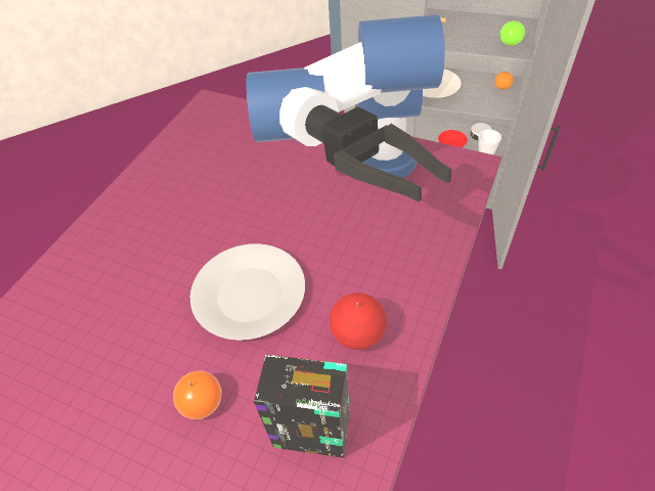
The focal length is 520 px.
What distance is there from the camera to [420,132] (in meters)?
2.167

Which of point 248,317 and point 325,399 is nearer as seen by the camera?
point 325,399

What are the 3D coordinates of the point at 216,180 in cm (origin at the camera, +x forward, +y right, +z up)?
(102.1, -22.0, 12.9)

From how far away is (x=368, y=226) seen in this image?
92.3cm

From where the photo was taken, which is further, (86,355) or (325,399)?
(86,355)

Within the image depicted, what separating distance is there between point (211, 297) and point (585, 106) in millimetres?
2421

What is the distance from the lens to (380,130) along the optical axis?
65.7cm

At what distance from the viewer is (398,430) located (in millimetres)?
693

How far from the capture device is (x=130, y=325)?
32.31 inches

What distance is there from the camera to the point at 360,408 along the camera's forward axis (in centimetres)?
71.5

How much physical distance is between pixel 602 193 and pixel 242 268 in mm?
1898

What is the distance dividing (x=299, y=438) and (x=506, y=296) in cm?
145.5

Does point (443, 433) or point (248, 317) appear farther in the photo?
point (443, 433)

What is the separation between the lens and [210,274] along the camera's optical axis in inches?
33.77

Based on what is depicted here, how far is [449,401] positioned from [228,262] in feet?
3.584

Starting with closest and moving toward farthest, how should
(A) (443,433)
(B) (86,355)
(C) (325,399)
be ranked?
1. (C) (325,399)
2. (B) (86,355)
3. (A) (443,433)

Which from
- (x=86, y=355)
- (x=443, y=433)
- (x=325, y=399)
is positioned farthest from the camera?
(x=443, y=433)

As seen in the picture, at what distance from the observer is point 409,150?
633 mm

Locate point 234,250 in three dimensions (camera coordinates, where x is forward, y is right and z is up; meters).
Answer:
(0.882, -0.158, -0.008)

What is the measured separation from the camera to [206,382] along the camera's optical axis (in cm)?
69.4

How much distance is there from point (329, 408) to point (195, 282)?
37.7 cm

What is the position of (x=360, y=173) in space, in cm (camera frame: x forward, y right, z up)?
(60.4, 3.9, 8.5)

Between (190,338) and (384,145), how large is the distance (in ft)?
1.576
